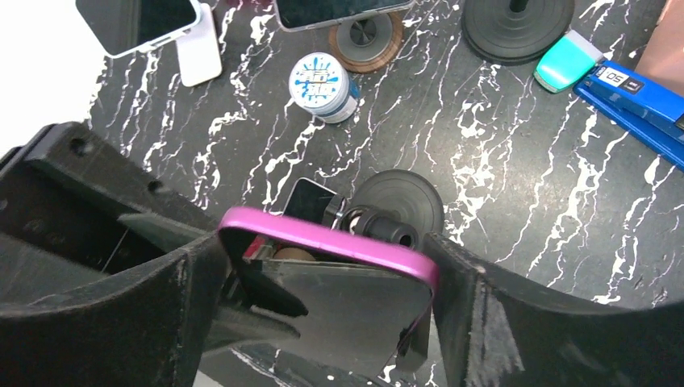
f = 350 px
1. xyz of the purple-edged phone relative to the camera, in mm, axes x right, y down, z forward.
3, 29, 119
